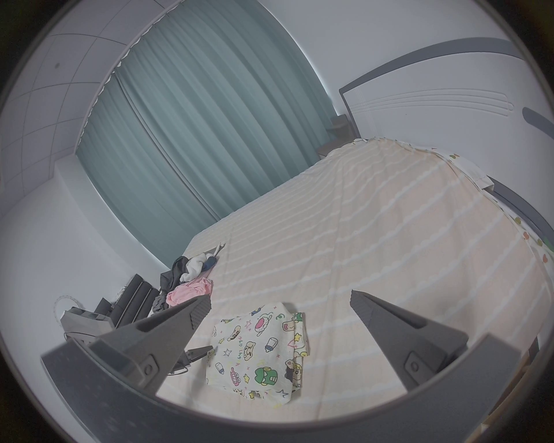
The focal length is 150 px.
The spot at pixel x=365, y=173 and the spot at pixel x=210, y=98: distance? Use centimetres. A rough figure will do. about 149 cm
If you measured straight from the spot at pixel x=344, y=204 to the spot at pixel x=211, y=155 with a ruler, what would you get? Use centimetres. A rough figure will do. about 141 cm
Camera distance of the spot at pixel x=365, y=173? Use centimetres. A rough figure will do. about 53 cm
how about the spot at pixel x=169, y=234, is it farther than 90 cm from the camera yes
